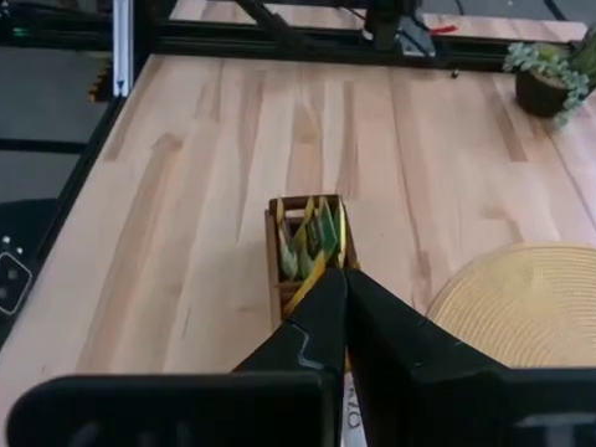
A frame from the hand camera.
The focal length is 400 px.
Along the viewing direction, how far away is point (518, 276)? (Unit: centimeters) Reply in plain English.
The estimated depth of point (518, 276) from the camera is 40 centimeters.
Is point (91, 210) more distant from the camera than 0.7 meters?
no
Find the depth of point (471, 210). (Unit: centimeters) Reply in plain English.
The distance from the camera to point (471, 210) is 45 centimeters.
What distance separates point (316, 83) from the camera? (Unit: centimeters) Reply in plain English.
In this image, the depth of point (316, 83) is roughly 60 centimeters.
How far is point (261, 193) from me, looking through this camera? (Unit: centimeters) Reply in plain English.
The distance from the camera to point (261, 193) is 47 centimeters.
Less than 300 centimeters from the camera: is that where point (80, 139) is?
yes
